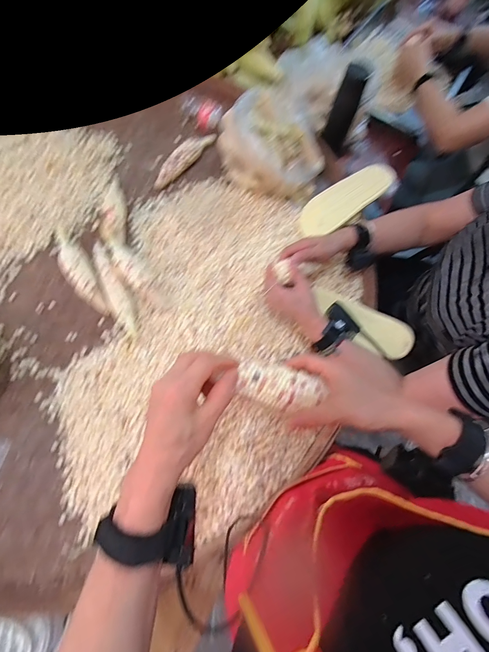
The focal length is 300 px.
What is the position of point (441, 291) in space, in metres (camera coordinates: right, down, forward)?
(0.355, -0.063, 0.548)

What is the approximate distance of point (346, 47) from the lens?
3.397ft

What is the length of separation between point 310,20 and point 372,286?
843 millimetres

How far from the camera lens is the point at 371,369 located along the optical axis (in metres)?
0.543

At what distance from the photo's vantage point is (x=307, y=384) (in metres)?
0.316

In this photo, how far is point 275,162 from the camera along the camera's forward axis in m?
0.663

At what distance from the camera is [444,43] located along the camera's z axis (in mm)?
934

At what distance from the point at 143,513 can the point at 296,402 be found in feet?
0.537

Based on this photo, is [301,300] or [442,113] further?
[442,113]

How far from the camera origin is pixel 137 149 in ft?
2.693

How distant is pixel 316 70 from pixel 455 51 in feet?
1.762

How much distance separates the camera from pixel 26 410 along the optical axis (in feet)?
1.954

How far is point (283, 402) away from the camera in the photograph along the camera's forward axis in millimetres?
305

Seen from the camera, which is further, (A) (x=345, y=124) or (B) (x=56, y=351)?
(A) (x=345, y=124)

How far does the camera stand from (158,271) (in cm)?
67.9

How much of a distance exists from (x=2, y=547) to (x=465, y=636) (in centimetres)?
66.8

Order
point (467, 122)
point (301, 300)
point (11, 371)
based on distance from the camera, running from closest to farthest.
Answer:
point (301, 300) → point (11, 371) → point (467, 122)

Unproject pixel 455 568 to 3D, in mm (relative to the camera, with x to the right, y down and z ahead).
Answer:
(110, 127, 159)

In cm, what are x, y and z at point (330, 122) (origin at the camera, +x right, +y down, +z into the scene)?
(21.0, -49.9, 74.5)

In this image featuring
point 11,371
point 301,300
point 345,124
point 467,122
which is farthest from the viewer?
point 467,122

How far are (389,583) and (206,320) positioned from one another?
20.53 inches

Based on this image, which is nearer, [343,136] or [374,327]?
[374,327]

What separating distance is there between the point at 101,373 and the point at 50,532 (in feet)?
0.919
